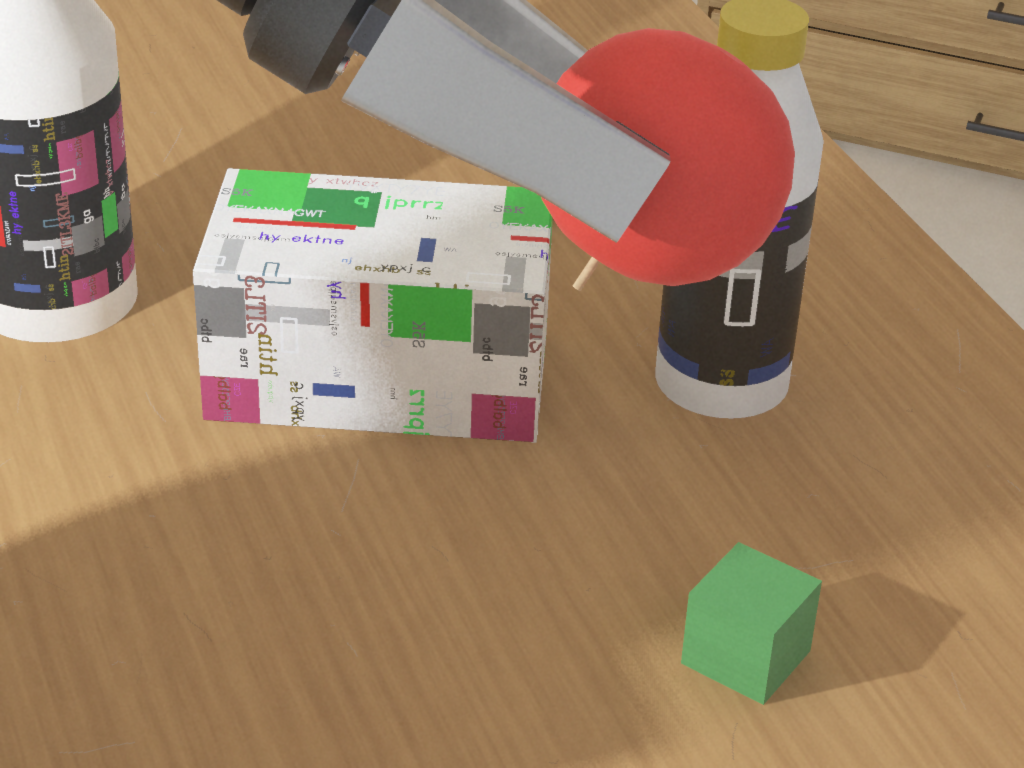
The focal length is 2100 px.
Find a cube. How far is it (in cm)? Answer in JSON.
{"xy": [750, 622], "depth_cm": 64.8}
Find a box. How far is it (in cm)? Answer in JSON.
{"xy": [374, 305], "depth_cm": 73.3}
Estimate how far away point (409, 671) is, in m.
0.669
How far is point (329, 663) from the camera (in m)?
0.671
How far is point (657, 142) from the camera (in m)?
0.497
